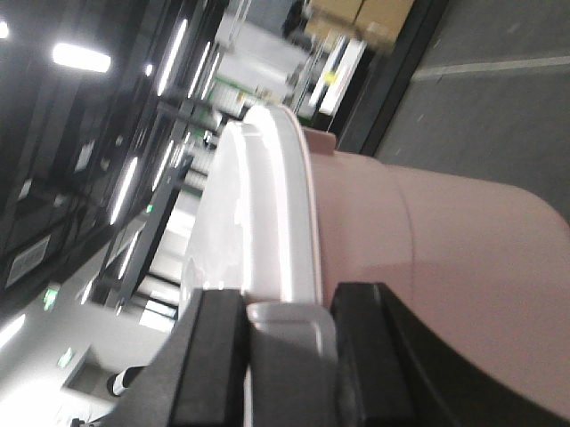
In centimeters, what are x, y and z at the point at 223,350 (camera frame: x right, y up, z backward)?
(-1.2, -3.0, -8.8)

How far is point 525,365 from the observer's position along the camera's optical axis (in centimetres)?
17.0

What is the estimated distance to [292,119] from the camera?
16.9 cm

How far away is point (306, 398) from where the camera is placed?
0.09 m

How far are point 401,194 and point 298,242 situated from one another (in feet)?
0.24

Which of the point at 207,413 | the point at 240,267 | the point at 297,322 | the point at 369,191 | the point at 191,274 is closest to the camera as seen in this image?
the point at 207,413

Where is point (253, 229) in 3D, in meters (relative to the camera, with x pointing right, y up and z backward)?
(-0.009, -0.009, -0.131)

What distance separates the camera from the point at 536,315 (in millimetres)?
178

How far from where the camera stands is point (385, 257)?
16.0cm

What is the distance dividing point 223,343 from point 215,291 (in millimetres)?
21

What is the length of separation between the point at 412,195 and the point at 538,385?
0.09 meters

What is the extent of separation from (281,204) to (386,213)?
0.05 metres

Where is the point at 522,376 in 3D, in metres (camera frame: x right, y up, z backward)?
(0.092, -0.069, -0.171)

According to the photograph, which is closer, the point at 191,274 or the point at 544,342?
the point at 544,342

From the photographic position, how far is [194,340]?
91 mm

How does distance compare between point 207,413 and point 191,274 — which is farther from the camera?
point 191,274

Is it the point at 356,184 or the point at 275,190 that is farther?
the point at 356,184

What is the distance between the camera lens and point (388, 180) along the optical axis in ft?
0.62

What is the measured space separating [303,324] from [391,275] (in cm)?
6.1

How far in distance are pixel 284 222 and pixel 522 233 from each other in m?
0.12

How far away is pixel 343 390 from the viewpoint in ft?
0.29

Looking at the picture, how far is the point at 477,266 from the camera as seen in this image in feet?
0.56

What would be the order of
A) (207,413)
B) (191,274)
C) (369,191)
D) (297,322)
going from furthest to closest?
(191,274) > (369,191) > (297,322) > (207,413)
